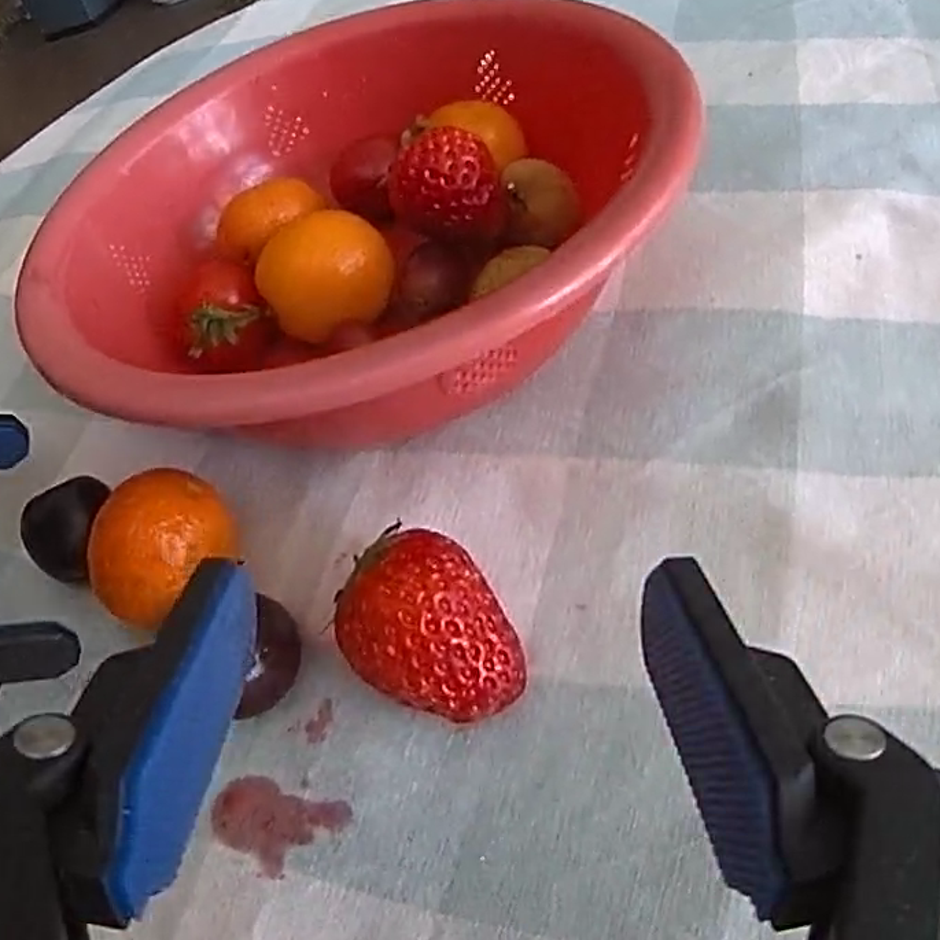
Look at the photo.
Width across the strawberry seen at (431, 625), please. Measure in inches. The strawberry seen at (431, 625): about 1.2 in.
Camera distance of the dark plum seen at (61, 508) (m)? 0.212 m.
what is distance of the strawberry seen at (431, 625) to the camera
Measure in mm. Approximately 152 mm.
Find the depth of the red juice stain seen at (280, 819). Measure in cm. Estimated at 15.6 cm.
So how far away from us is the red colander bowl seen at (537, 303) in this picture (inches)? 6.0 in from the camera.
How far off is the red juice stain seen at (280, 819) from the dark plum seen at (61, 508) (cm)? Straight line: 10.6 cm.
